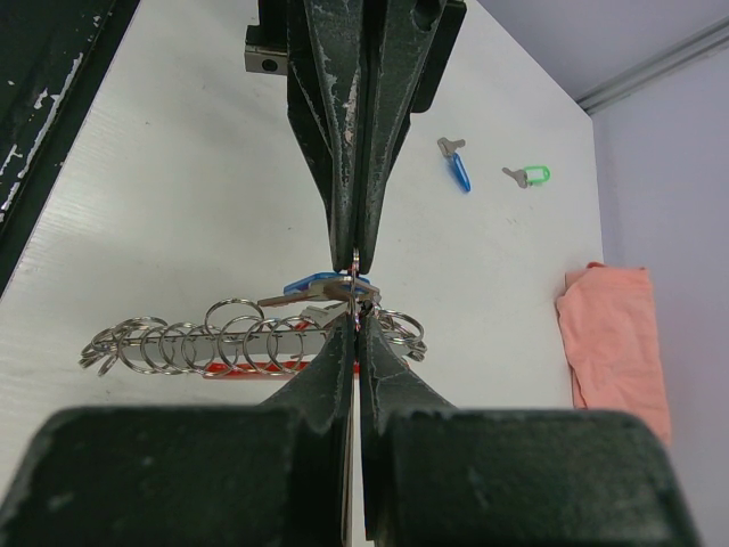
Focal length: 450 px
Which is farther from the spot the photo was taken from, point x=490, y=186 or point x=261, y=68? point x=490, y=186
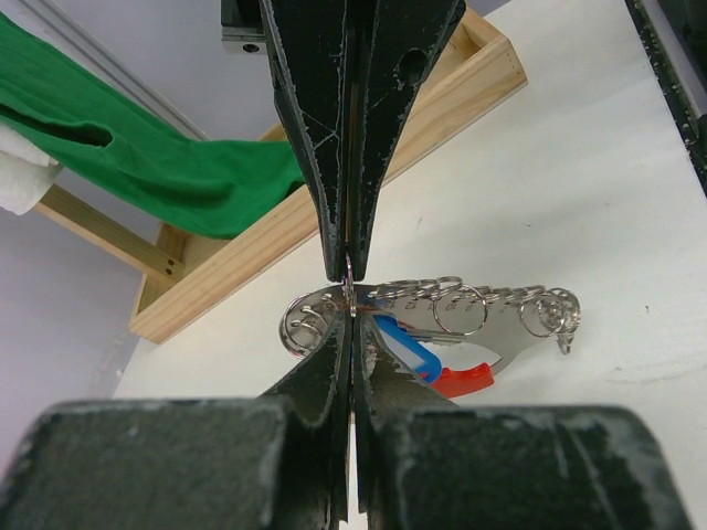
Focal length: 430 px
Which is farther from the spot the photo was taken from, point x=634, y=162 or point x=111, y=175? point x=111, y=175
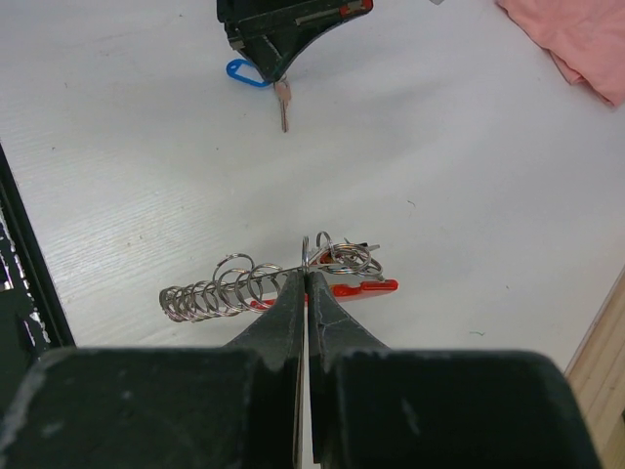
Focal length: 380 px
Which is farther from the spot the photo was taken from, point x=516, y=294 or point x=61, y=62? point x=516, y=294
